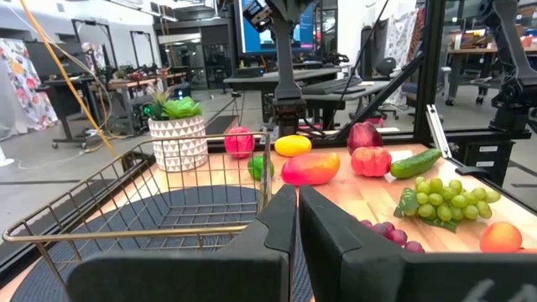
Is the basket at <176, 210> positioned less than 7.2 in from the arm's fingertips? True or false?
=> false
